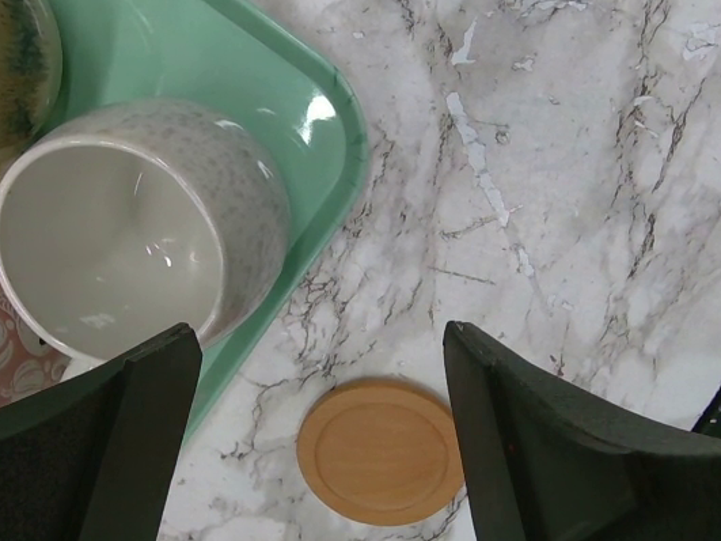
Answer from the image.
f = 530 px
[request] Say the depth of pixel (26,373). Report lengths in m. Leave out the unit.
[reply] 0.200
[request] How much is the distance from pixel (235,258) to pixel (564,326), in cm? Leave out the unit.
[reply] 16.6
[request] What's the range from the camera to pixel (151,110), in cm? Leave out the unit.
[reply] 17.2
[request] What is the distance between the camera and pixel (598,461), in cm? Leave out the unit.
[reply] 6.3
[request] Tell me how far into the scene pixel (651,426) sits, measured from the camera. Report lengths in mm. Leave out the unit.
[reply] 78
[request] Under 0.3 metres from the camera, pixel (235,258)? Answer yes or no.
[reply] yes
